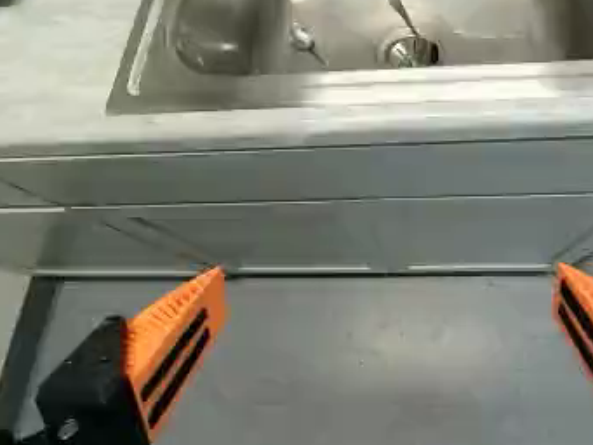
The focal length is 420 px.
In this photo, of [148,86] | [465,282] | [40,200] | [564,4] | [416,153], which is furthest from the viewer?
[465,282]

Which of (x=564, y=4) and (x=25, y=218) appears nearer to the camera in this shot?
(x=564, y=4)

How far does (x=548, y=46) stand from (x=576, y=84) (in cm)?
29.5

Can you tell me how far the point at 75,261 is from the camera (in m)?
1.17

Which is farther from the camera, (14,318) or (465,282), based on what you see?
(14,318)

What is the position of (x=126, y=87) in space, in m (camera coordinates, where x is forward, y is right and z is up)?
(0.482, -0.180, 0.147)

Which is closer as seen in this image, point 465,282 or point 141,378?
point 141,378

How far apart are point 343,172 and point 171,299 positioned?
0.35 m

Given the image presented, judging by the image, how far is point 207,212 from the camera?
0.69 m

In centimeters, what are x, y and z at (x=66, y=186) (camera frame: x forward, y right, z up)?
(60.5, -28.9, 4.9)

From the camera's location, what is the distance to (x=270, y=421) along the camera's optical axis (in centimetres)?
116.8

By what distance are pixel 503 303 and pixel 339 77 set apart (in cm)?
92.6

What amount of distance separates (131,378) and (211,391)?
46.63 inches

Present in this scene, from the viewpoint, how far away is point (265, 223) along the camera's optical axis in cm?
73.0

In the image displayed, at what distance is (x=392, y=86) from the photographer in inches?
15.53

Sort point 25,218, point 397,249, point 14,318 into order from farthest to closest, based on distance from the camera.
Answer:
point 14,318, point 397,249, point 25,218

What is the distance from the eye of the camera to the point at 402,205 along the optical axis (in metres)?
0.59

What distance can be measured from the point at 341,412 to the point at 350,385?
0.224 feet

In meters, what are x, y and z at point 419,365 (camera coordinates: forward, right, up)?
(1.098, 0.327, -0.381)

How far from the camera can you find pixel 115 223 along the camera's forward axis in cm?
78.1

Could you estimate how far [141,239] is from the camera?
896 millimetres

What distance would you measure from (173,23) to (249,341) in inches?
36.72

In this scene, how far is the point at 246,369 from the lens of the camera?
4.022ft
